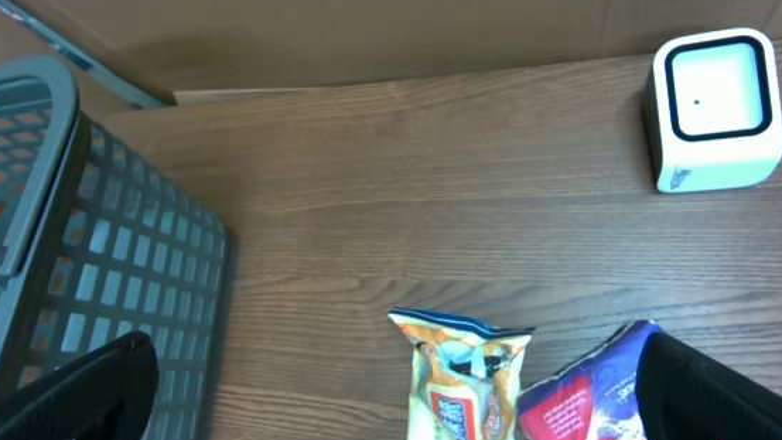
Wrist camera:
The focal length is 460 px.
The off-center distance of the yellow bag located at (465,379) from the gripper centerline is 61mm right.
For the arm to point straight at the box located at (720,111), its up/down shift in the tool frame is 32mm down.
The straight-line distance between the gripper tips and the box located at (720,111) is 414mm.
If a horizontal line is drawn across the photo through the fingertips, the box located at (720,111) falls above it.
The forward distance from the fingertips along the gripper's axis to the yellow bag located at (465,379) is 190mm.
